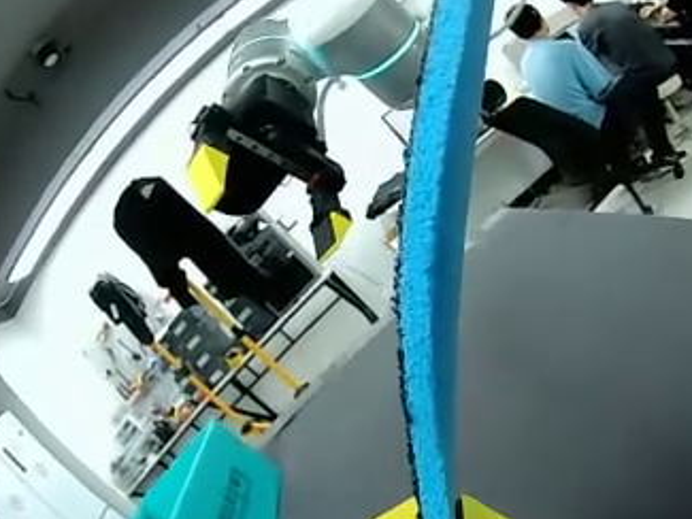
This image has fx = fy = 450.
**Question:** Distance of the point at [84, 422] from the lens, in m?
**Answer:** 3.120 m

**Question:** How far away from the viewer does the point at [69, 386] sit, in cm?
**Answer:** 324.9 cm

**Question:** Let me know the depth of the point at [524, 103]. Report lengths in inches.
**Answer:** 70.2 in

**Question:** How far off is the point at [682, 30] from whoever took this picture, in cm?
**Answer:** 213.2 cm

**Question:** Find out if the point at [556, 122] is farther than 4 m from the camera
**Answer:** No

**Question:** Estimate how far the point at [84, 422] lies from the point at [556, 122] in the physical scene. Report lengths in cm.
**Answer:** 390.7 cm

